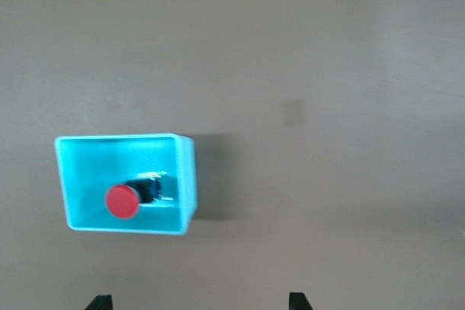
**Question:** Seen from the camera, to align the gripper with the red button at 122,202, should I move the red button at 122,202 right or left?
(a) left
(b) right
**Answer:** b

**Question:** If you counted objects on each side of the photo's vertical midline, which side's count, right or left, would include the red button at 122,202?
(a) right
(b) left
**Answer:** b

